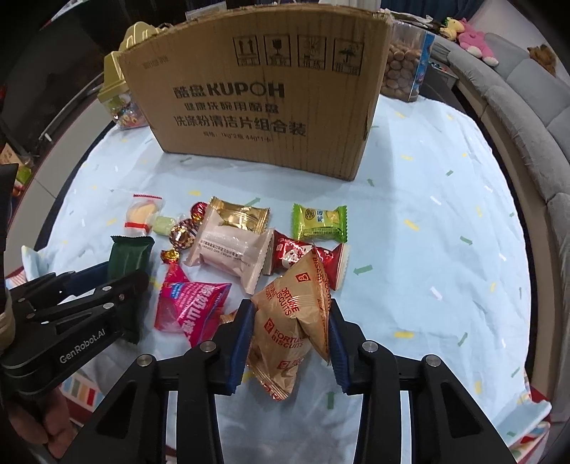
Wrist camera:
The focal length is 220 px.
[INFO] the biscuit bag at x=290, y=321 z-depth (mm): 99
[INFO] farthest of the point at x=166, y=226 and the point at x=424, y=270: point at x=166, y=226
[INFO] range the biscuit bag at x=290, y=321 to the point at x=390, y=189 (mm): 163
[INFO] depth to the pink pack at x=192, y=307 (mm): 125
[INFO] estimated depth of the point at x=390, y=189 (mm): 192
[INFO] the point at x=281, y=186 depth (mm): 198
